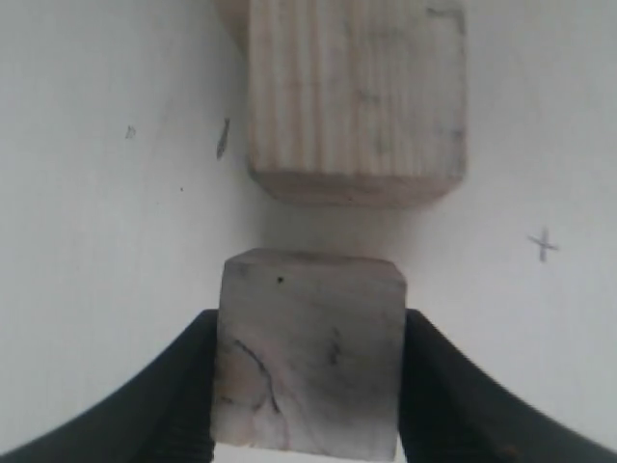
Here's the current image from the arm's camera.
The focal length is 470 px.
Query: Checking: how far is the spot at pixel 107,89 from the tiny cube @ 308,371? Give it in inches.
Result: roughly 5.0 in
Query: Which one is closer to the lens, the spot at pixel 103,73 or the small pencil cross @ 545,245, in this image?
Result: the small pencil cross @ 545,245
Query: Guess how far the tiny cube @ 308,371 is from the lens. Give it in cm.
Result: roughly 10.0 cm
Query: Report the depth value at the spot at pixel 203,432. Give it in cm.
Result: roughly 9.9 cm
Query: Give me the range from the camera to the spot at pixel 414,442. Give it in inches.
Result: roughly 4.0 in
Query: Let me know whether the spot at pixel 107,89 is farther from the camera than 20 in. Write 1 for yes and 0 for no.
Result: 0
